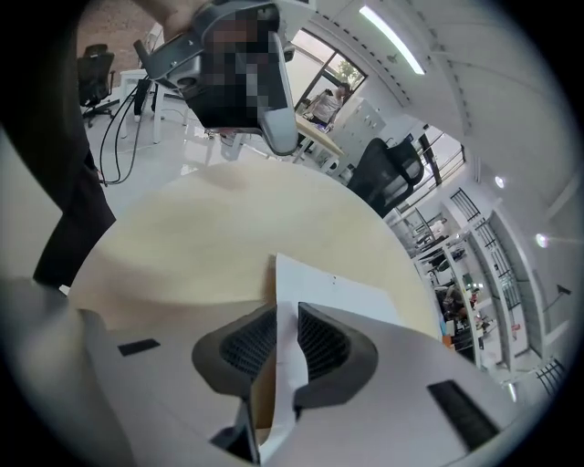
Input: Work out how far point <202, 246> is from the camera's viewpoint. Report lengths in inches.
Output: 4.6 inches
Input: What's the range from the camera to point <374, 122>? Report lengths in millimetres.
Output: 2294 millimetres
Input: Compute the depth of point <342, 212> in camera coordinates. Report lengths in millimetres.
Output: 331 millimetres
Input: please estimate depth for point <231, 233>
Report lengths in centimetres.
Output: 14.3 centimetres
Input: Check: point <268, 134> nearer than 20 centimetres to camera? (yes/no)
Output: yes
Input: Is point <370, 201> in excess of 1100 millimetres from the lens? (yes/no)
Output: no
